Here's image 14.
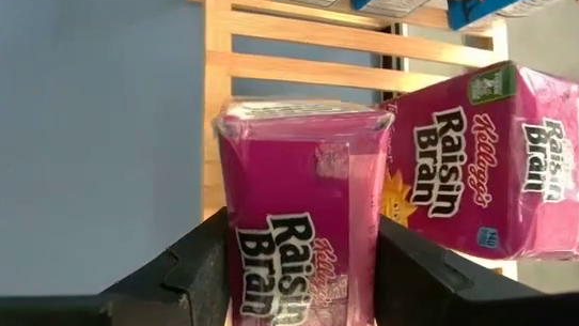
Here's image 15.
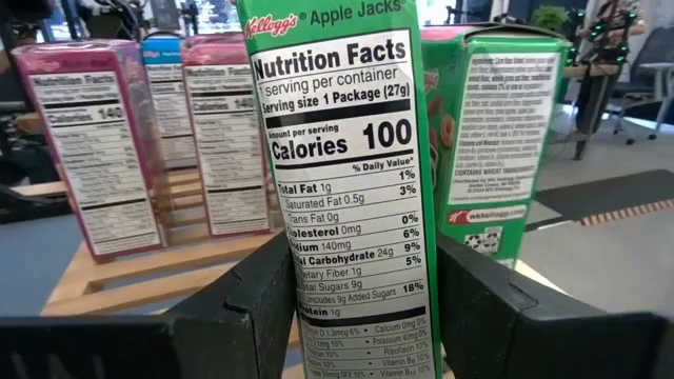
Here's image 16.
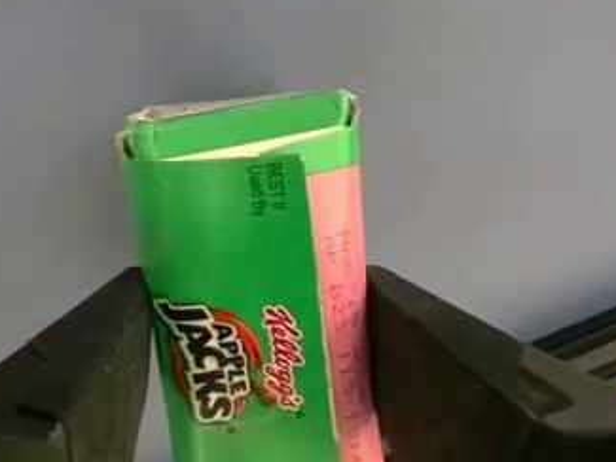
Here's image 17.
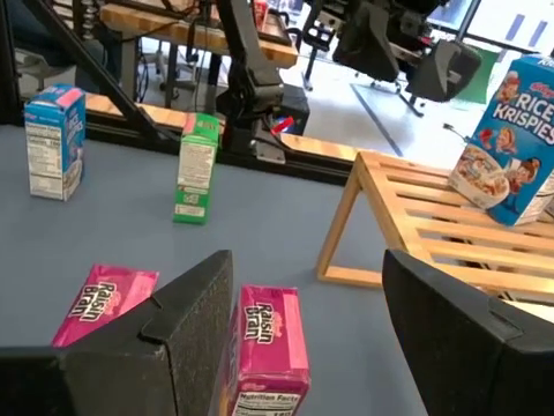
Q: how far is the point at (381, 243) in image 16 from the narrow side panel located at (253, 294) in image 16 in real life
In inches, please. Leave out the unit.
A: 6.2
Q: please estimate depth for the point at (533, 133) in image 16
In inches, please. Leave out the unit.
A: 9.8
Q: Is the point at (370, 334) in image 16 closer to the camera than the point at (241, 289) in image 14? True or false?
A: false
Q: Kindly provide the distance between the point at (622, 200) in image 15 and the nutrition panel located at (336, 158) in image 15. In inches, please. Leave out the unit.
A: 108.4
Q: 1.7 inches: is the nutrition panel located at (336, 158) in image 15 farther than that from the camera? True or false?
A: true
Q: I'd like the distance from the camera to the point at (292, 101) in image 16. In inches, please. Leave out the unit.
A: 3.6
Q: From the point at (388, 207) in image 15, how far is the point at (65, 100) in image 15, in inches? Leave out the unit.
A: 7.1
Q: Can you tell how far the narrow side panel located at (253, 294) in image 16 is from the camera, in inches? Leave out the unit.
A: 3.6
